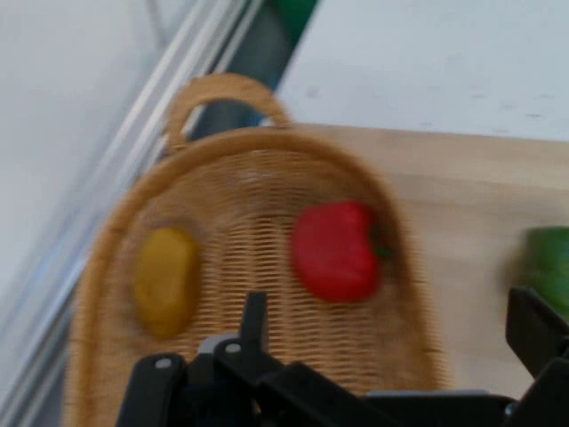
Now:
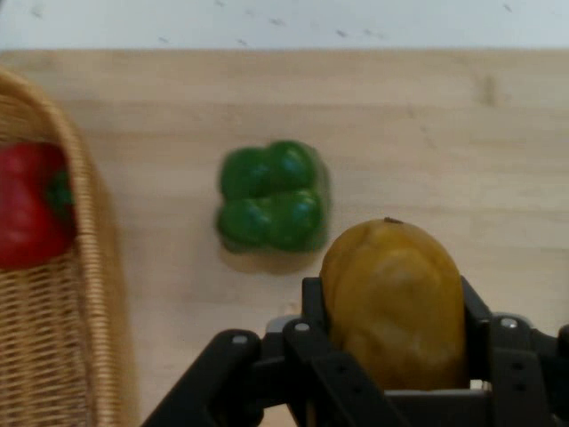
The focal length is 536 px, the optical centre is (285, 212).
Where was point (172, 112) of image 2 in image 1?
[445, 186]
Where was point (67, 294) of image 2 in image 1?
[365, 330]
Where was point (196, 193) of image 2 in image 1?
[471, 258]
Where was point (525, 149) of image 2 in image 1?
out of view
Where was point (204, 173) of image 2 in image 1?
[477, 241]
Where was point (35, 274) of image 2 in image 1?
[336, 310]
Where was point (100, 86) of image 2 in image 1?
[378, 159]
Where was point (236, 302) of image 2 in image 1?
[514, 359]
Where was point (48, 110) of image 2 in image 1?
[379, 179]
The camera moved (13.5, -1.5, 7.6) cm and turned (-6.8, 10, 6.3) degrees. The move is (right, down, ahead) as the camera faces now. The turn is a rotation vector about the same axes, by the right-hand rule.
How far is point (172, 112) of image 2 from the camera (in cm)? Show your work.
Match in image 1: (445, 186)
Lens distortion: small
With the camera's turn undone = (445, 186) rotated by (6.8, -10, -6.3) degrees = (342, 112)
Disparity in x = 342 - 172 = 170 px
Pixels from centre = 342 - 285 = 57 px
Depth = (focal length · move right - pixels from centre · move ahead) / disparity = (536 · 13.5 - 57 · 7.6) / 170 = (7236 - 433.2) / 170 = 6802.8 / 170 = 40.0 cm
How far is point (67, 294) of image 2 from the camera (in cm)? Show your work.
Match in image 1: (365, 330)
Lens distortion: small
With the camera's turn undone = (365, 330) rotated by (6.8, -10, -6.3) degrees = (279, 260)
Disparity in x = 279 - 67 = 212 px
Pixels from centre = 279 - 285 = -6 px
Depth = (focal length · move right - pixels from centre · move ahead) / disparity = (536 · 13.5 - (-6) · 7.6) / 212 = (7236 - (-45.6)) / 212 = 7281.6 / 212 = 34.3 cm
